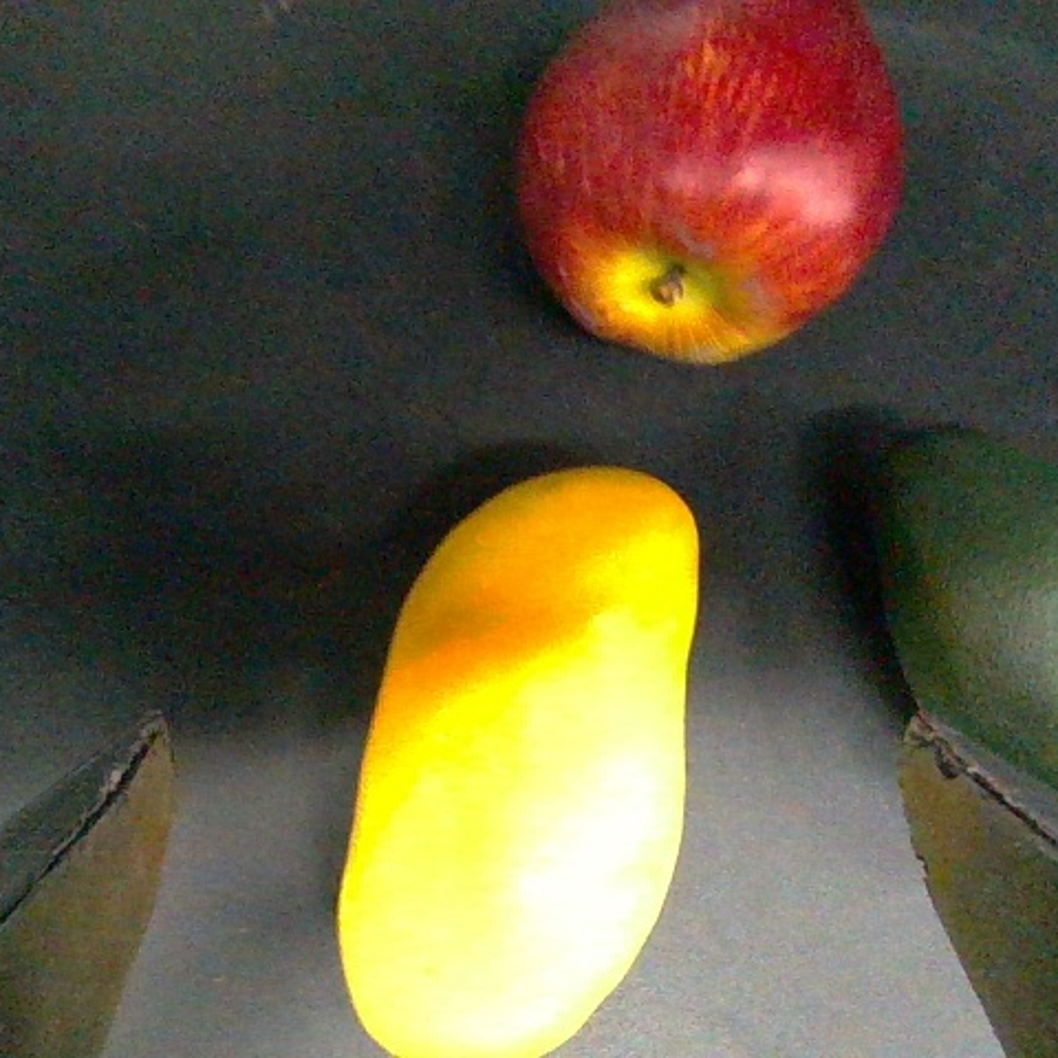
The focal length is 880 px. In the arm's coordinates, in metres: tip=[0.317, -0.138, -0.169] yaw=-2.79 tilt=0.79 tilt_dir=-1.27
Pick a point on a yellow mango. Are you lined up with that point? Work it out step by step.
Yellow mango: at (525, 761)
Spot straight below the gripper: (482, 747)
Error right in the picture ~ 0.007 m
Error up in the picture ~ -0.002 m
Picture right, in the arm's axes = (cos(yaw), sin(yaw)) = (cos(-2.79), sin(-2.79)) = (-0.939, -0.344)
Picture up, in the arm's axes = (-sin(yaw), cos(yaw)) = (0.344, -0.939)
Move = error right * picture right + error up * picture up = 0.007 * (-0.939, -0.344) + (-0.002) * (0.344, -0.939) = (-0.007, -0.001) m
New position = tip + move = (0.317, -0.138) + (-0.007, -0.001) = (0.310, -0.139) m
Distance to move = sqrt((-0.007)**2 + (-0.001)**2) = 0.007 m
Lined up (within 0.02 m)? 0.007 < 0.02, so yes
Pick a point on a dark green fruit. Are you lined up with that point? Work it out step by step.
Dark green fruit: at (1021, 607)
Spot straight below the gripper: (482, 747)
Error right in the picture ~ 0.098 m
Error up in the picture ~ 0.026 m
Picture right, in the arm's axes = (cos(yaw), sin(yaw)) = (cos(-2.79), sin(-2.79)) = (-0.939, -0.344)
Picture up, in the arm's axes = (-sin(yaw), cos(yaw)) = (0.344, -0.939)
Move = error right * picture right + error up * picture up = 0.098 * (-0.939, -0.344) + 0.026 * (0.344, -0.939) = (-0.083, -0.058) m
New position = tip + move = (0.317, -0.138) + (-0.083, -0.058) = (0.234, -0.196) m
Distance to move = sqrt((-0.083)**2 + (-0.058)**2) = 0.101 m
Lined up (within 0.02 m)? 0.101 >= 0.02, so no
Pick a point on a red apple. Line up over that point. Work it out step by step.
Red apple: at (713, 166)
Spot straight below the gripper: (482, 747)
Error right in the picture ~ 0.035 m
Error up in the picture ~ 0.093 m
Picture right, in the arm's axes = (cos(yaw), sin(yaw)) = (cos(-2.79), sin(-2.79)) = (-0.939, -0.344)
Picture up, in the arm's axes = (-sin(yaw), cos(yaw)) = (0.344, -0.939)
Move = error right * picture right + error up * picture up = 0.035 * (-0.939, -0.344) + 0.093 * (0.344, -0.939) = (-0.001, -0.099) m
New position = tip + move = (0.317, -0.138) + (-0.001, -0.099) = (0.316, -0.237) m
Distance to move = sqrt((-0.001)**2 + (-0.099)**2) = 0.099 m
Already lined up (within 0.02 m)? 0.099 >= 0.02, so no
